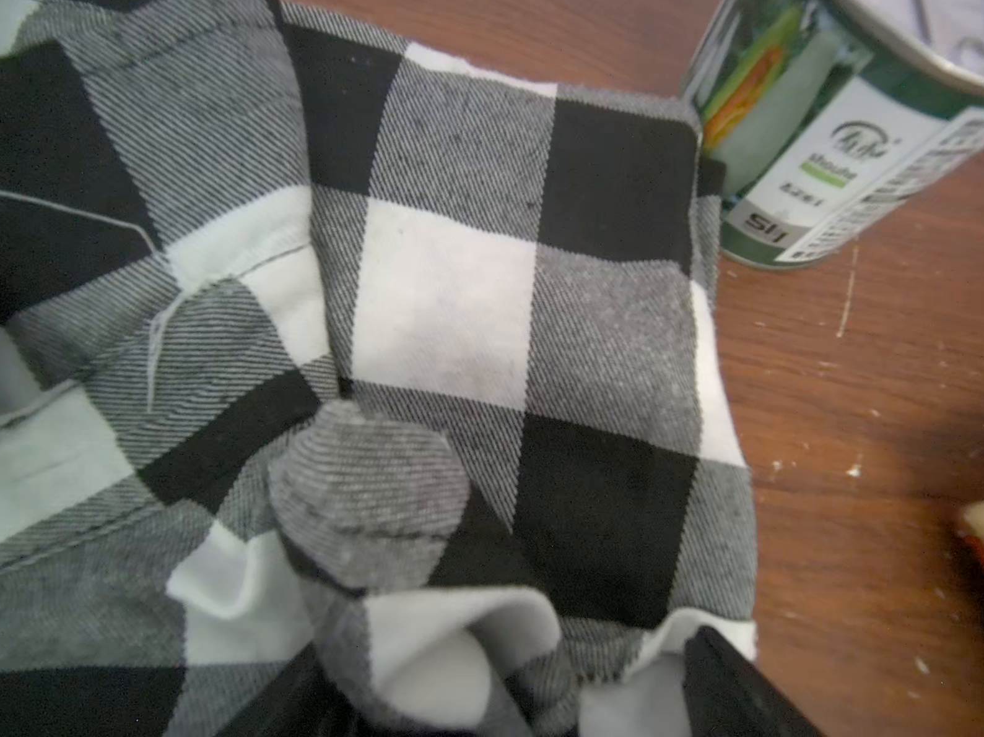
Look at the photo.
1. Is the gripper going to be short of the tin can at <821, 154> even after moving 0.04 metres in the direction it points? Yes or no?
yes
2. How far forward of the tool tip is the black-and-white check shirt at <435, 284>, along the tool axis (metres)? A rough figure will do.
0.04 metres from the fingertips.
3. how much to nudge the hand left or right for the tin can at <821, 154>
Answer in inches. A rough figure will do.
Something like 3 inches to the right.
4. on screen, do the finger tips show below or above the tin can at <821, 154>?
In the picture, the finger tips are below the tin can at <821, 154>.
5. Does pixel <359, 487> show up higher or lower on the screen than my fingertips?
Pixel <359, 487> is higher in the picture.
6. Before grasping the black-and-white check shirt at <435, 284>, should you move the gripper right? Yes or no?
no
